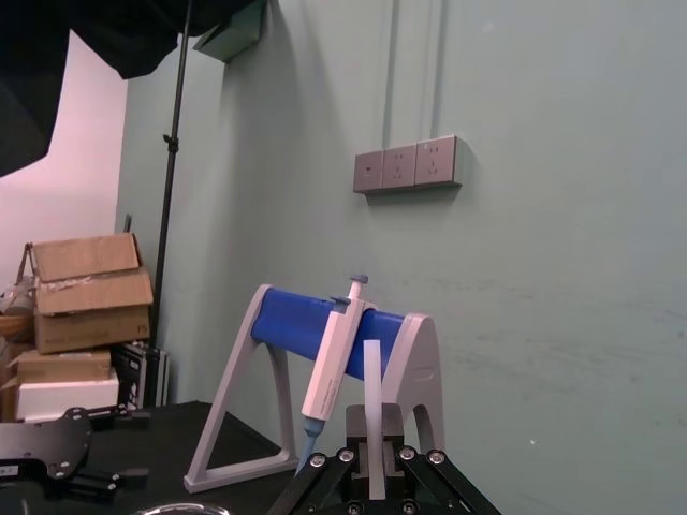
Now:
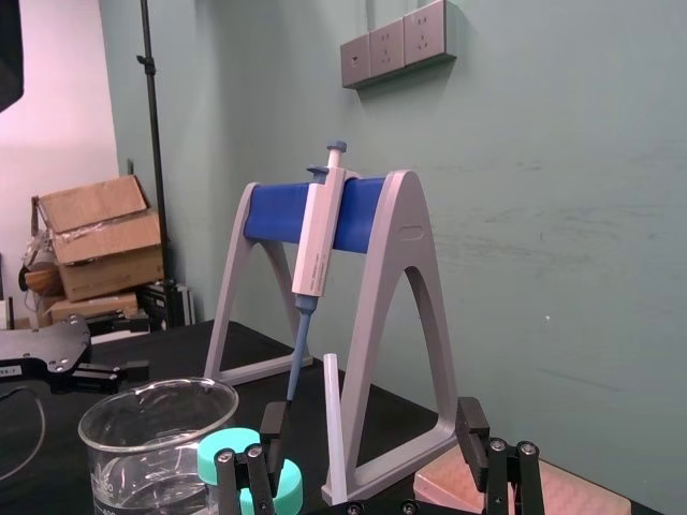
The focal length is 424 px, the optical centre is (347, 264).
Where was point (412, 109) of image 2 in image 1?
[417, 223]
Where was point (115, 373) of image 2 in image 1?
[114, 482]
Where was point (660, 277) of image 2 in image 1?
[642, 419]
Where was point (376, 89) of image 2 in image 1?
[384, 198]
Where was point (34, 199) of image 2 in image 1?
[28, 245]
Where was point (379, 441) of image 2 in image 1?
out of view
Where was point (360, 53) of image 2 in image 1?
[373, 165]
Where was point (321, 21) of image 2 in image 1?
[339, 130]
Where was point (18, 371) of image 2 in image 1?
[15, 471]
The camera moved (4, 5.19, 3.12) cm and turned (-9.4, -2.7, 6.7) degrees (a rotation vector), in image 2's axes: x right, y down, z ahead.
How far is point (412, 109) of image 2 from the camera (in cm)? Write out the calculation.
Match in image 1: (417, 223)
Lens distortion: small
Corrected for the turn = (417, 223) rotated by (9.4, 2.7, -6.7) degrees = (431, 141)
Disparity in y = 141 - 109 = 32 px
Pixels from centre = 141 - 264 = -123 px
Depth = (focal length * move down - pixels from centre * move ahead) / disparity = (424 * 5.19 - (-123) * 3.12) / 32 = (2200.56 - (-383.76)) / 32 = 2584.32 / 32 = 80.8 cm
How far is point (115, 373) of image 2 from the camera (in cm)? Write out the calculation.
Match in image 1: (114, 482)
Lens distortion: small
Corrected for the turn = (114, 482) rotated by (9.4, 2.7, -6.7) degrees = (175, 418)
Disparity in x = 175 - 115 = 60 px
Pixels from centre = 175 - 347 = -172 px
Depth = (focal length * move right - pixels from centre * move ahead) / disparity = (424 * 4 - (-172) * 3.12) / 60 = (1696 - (-536.64)) / 60 = 2232.64 / 60 = 37.2 cm
